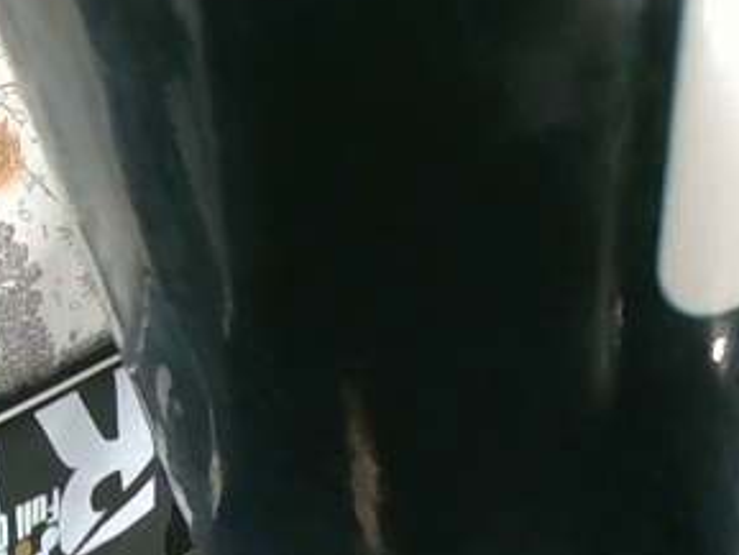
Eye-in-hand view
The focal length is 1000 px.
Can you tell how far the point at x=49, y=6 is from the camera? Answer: 7.0 cm
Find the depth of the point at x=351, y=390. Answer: 7.6 cm
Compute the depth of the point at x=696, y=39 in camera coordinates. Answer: 6.1 cm
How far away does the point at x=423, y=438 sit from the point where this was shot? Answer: 7.7 cm
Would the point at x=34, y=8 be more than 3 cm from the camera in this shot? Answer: yep
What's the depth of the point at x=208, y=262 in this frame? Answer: 7.5 cm
